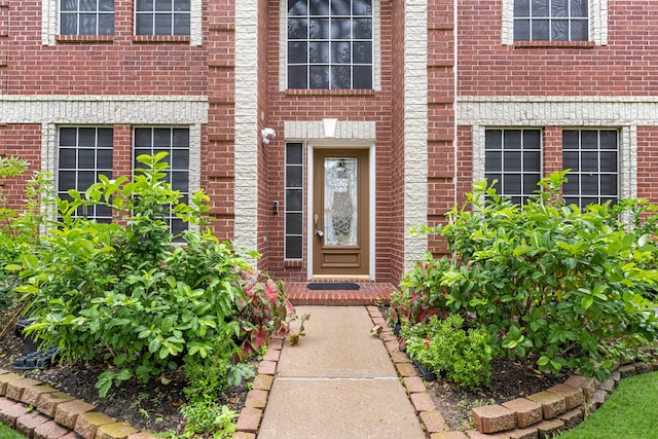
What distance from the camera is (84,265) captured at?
2627mm

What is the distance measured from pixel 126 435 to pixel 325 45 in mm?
5923

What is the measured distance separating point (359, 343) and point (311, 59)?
4630mm

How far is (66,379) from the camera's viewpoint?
2.93 m

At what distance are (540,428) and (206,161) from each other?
524 cm

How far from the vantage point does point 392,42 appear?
636cm

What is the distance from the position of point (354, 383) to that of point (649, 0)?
6.97 meters

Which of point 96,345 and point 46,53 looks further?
point 46,53

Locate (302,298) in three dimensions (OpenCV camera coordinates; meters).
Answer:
(-0.34, 1.02, 5.24)

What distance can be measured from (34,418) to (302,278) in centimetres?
407

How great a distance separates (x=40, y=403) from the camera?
8.74 feet

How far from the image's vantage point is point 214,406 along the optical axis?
251 cm

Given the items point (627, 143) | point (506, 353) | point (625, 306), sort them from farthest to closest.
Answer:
point (627, 143), point (506, 353), point (625, 306)

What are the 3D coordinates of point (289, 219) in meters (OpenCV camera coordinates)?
(-0.63, 0.00, 6.45)

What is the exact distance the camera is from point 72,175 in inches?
243

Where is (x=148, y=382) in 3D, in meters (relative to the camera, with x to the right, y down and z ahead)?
(-1.26, 1.14, 2.84)

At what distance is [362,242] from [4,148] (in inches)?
219

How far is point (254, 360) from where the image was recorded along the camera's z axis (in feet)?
11.1

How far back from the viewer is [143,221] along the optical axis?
2.72 m

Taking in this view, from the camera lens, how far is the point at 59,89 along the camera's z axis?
6.07 m

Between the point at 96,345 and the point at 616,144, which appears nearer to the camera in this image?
the point at 96,345

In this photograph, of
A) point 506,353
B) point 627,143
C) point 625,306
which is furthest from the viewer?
point 627,143
